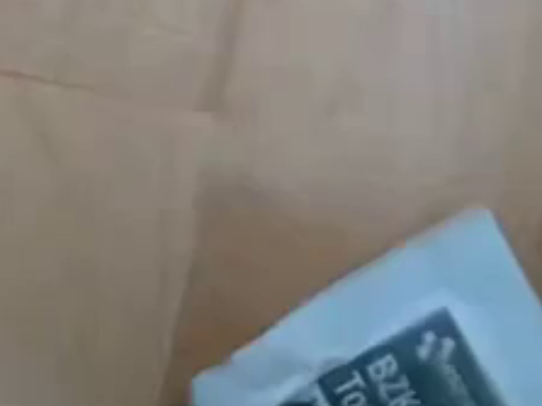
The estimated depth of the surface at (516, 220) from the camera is 10.5 centimetres.
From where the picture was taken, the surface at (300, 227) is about 10.0 centimetres away.
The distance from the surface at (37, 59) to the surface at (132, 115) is 1.3 centimetres.
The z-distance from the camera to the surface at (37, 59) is 9.1 centimetres.
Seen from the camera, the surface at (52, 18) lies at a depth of 9.1 centimetres.
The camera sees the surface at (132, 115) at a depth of 9.4 centimetres.
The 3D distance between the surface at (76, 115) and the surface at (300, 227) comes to 3.1 centimetres.
